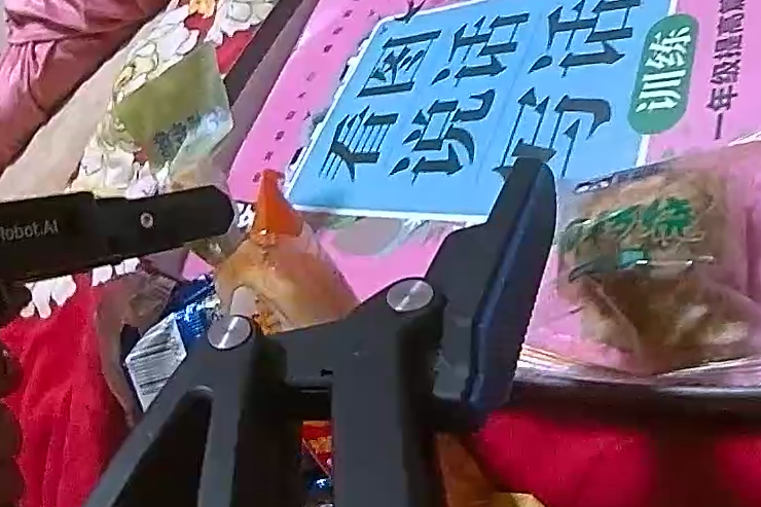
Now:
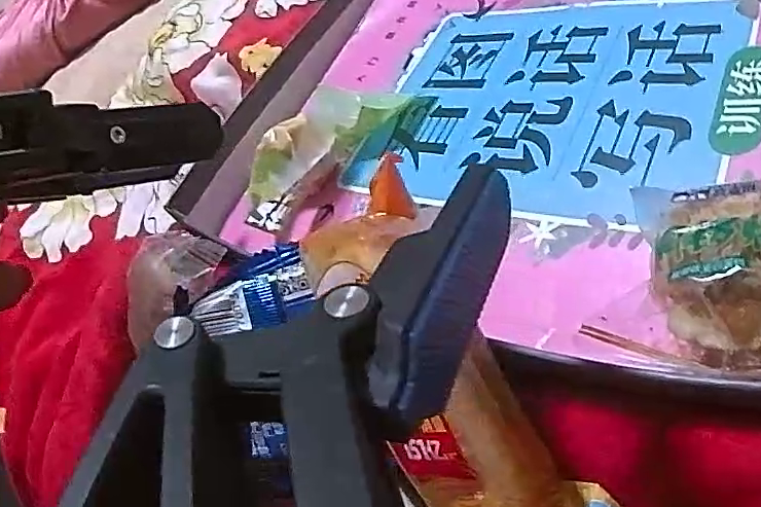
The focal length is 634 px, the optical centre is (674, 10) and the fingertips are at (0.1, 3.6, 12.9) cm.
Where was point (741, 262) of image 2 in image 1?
[641, 255]
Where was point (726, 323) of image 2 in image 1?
[634, 321]
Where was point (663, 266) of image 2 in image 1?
[567, 264]
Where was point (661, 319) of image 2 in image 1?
[572, 320]
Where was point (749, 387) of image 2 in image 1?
[662, 391]
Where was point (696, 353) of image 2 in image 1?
[610, 355]
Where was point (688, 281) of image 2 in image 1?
[589, 278]
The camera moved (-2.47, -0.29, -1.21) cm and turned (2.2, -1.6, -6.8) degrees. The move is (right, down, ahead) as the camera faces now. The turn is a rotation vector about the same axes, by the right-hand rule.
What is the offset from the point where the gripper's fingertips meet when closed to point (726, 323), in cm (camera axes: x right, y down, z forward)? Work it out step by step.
Match in image 1: (634, 321)
Lens distortion: too large to triangulate
Depth ≈ 13.0 cm
Right of the camera ≈ 1.2 cm
Down from the camera ≈ 7.0 cm
Offset = (right, down, depth) − fingertips = (1.2, 7.0, 13.0) − (0.1, 3.6, 12.9) = (1.1, 3.4, 0.1) cm
Between the fingers? no
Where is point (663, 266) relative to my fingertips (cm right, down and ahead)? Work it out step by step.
Match in image 1: (567, 264)
Lens distortion: too large to triangulate
Depth ≈ 14.0 cm
Right of the camera ≈ -0.3 cm
Down from the camera ≈ 6.0 cm
Offset = (right, down, depth) − fingertips = (-0.3, 6.0, 14.0) − (0.1, 3.6, 12.9) = (-0.4, 2.4, 1.1) cm
Between the fingers? no
